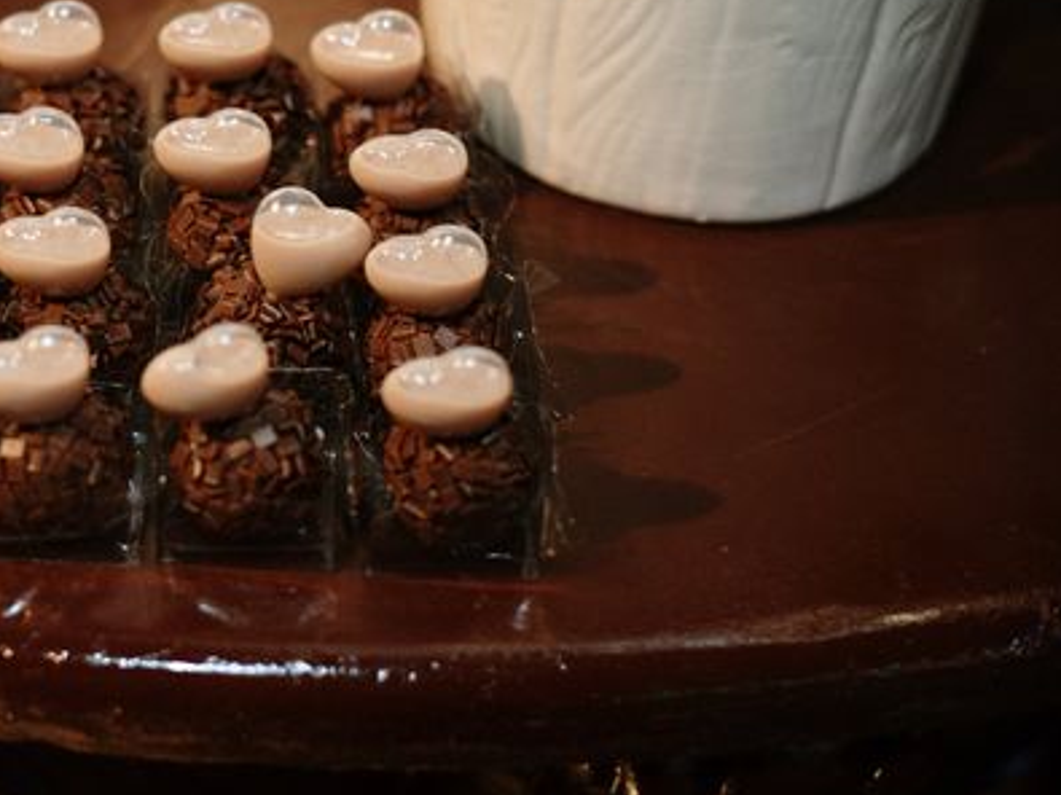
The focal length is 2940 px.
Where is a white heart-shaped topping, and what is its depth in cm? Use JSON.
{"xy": [449, 390], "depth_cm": 52.5}
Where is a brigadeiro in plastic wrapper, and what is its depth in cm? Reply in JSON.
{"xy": [49, 449], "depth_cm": 53.3}
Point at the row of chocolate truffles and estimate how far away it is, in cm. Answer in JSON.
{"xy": [208, 436], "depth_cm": 53.5}
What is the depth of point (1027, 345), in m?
0.584
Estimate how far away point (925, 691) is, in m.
0.531
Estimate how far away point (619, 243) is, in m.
0.612
